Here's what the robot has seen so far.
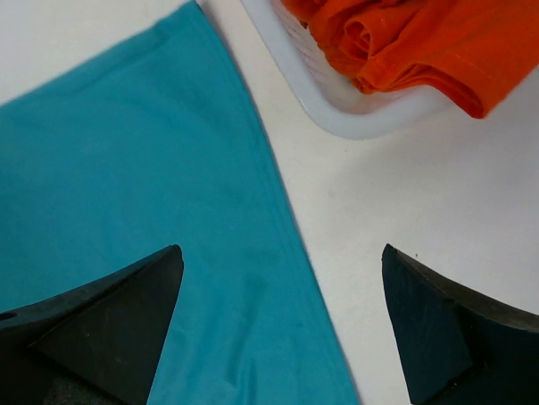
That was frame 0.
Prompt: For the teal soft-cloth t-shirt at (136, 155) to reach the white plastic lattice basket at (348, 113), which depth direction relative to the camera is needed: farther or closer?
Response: Closer.

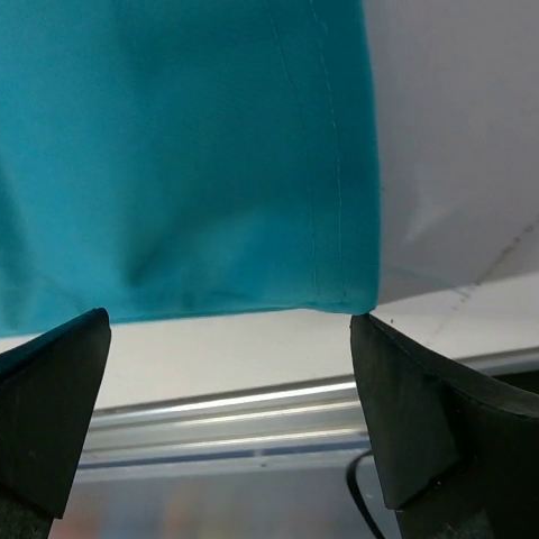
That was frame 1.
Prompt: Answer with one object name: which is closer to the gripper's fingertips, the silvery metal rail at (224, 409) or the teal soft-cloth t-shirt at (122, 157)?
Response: The teal soft-cloth t-shirt.

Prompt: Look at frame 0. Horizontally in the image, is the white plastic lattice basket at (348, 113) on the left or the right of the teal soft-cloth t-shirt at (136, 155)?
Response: Right.

